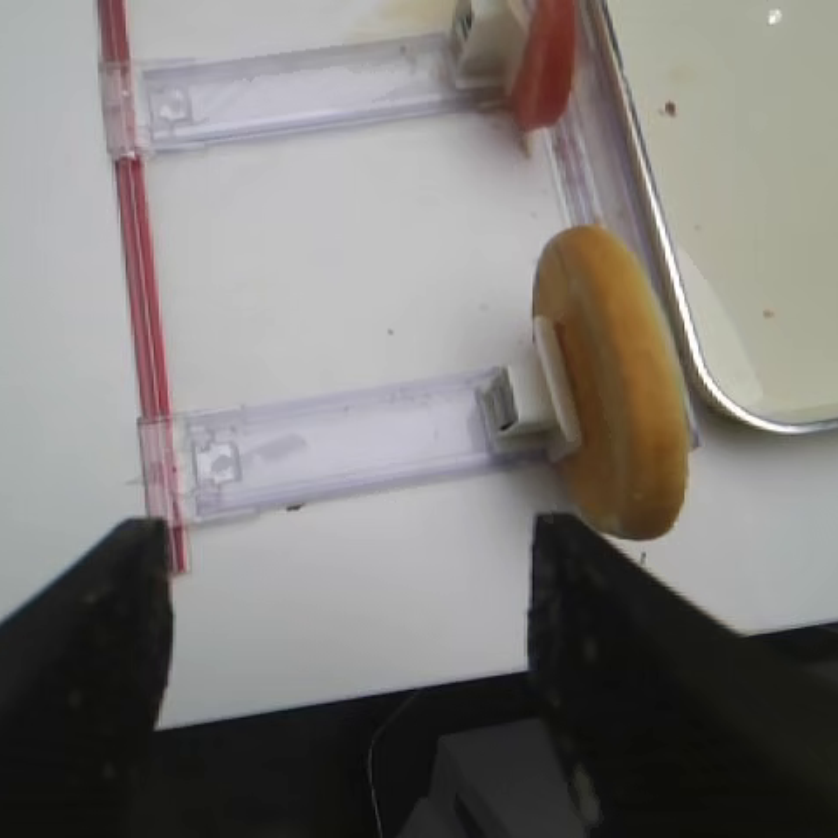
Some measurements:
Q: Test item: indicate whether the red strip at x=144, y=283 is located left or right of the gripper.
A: left
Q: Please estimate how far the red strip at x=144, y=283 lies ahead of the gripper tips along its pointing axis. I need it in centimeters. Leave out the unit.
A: 20.4
